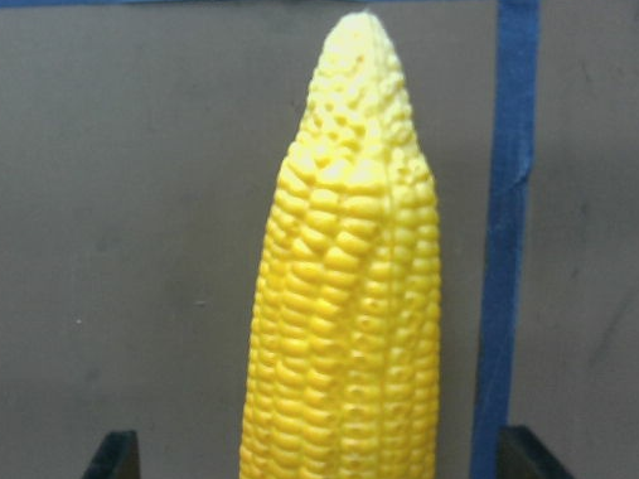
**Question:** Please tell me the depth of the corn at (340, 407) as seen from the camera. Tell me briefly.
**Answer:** Roughly 12.9 cm from the viewpoint.

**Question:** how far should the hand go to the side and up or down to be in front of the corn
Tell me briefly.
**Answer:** About 0.4 cm right and 2.2 cm up.

